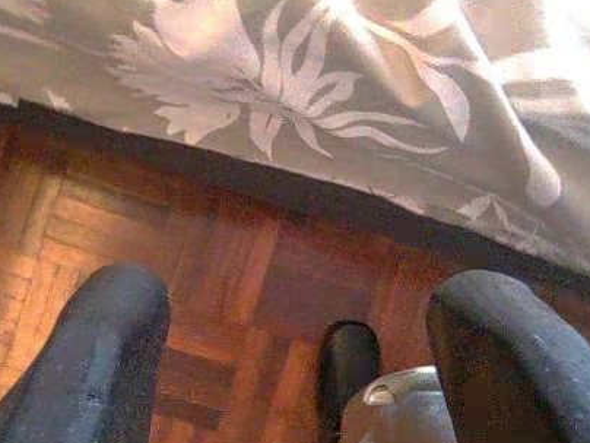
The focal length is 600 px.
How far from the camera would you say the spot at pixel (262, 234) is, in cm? 67.8 centimeters
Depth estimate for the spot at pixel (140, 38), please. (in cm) 30.6 centimeters
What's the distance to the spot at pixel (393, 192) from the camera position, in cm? 42.7 centimeters
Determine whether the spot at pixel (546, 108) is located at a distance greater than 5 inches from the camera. yes
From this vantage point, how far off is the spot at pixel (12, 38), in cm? 35.5 centimeters
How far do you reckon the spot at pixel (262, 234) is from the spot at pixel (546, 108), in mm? 418 millimeters
